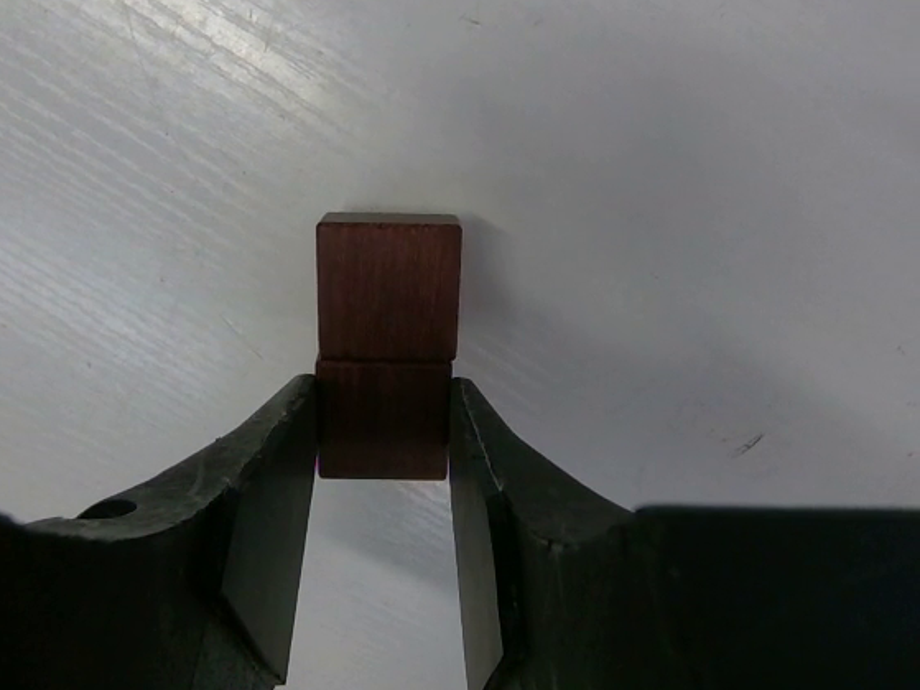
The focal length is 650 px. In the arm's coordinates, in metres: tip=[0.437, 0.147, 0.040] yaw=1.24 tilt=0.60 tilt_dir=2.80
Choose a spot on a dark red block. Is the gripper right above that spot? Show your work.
Dark red block: pixel (384, 412)
Where the gripper would land: (382, 392)
Gap right in the image ≈ 0.001 m
Gap up in the image ≈ -0.002 m
Image right, in the arm's axes = (cos(yaw), sin(yaw)) = (cos(1.24), sin(1.24)) = (0.325, 0.946)
Image up, in the arm's axes = (-sin(yaw), cos(yaw)) = (-0.946, 0.325)
Move = gap right × image right + gap up × image up = 0.001 × (0.325, 0.946) + (-0.002) × (-0.946, 0.325) = (0.002, 0.000) m
New position = tip + move = (0.437, 0.147) + (0.002, 0.000) = (0.439, 0.147) m
Distance to move = √(0.002² + 0.000²) = 0.002 m
Lined up (within 0.02 m)? 0.002 < 0.02, so yes
